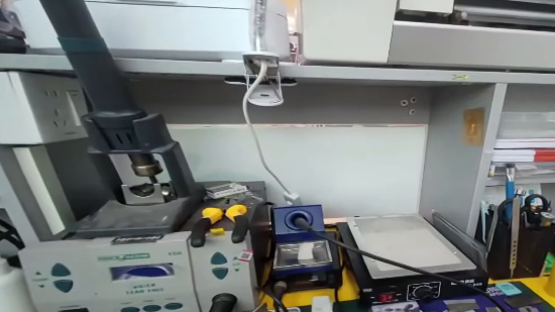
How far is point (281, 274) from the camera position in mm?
391

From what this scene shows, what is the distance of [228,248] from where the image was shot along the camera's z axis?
330mm

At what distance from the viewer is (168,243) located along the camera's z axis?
0.332 meters

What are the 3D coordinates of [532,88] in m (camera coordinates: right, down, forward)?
(0.437, -0.163, 0.492)

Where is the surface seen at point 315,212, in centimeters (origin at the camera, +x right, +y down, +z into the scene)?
(5.2, 10.6, 45.0)

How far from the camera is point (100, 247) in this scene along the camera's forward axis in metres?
0.338

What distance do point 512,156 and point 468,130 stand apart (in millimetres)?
74

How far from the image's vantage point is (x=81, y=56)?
32.9 cm

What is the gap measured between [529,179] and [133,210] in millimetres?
485

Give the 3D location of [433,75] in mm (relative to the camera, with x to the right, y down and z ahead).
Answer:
(172, -121, 345)

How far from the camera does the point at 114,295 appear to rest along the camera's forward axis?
34.2cm

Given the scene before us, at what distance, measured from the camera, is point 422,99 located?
522mm

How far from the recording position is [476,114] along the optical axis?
1.259 feet

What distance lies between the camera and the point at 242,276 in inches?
13.08

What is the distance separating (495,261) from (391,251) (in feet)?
0.473
